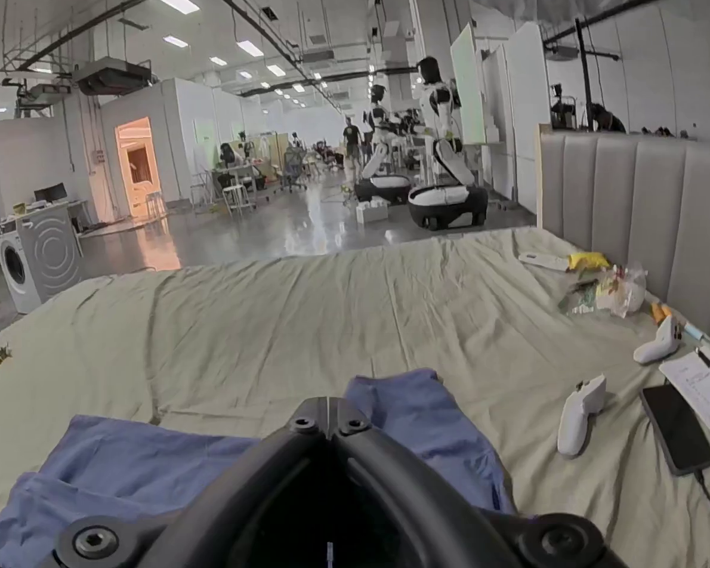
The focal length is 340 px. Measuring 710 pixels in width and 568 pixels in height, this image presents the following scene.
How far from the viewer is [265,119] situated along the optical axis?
685.3cm

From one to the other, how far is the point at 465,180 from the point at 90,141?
7.69 meters

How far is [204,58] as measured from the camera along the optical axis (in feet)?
20.11

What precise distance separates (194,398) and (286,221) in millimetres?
3985

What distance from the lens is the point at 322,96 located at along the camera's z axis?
6756mm

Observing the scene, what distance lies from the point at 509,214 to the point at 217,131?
6647mm

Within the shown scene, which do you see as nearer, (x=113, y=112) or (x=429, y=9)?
(x=429, y=9)

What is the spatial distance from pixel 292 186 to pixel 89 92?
5.01 meters

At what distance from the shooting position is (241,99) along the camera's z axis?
22.025ft

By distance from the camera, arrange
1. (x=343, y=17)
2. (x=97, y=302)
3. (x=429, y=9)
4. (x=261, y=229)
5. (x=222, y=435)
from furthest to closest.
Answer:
(x=343, y=17) > (x=429, y=9) > (x=261, y=229) > (x=97, y=302) > (x=222, y=435)

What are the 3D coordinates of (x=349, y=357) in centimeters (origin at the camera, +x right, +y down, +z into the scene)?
(-0.9, 13.1, 59.7)

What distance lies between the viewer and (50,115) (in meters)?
4.79

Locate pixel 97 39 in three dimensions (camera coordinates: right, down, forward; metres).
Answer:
(-5.419, -5.134, 4.454)

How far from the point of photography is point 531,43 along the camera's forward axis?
6.750 ft

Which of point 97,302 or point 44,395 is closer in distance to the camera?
point 44,395

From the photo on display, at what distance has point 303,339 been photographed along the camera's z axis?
2.180 ft

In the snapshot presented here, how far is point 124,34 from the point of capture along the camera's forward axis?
473.1 centimetres

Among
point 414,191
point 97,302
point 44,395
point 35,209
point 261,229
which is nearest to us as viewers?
point 44,395

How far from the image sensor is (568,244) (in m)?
0.93

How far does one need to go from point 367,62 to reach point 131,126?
5.69 meters

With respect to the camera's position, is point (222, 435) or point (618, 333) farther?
point (618, 333)

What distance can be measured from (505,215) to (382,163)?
181.9 cm

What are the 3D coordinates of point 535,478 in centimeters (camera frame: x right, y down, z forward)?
(21.2, 22.8, 32.1)
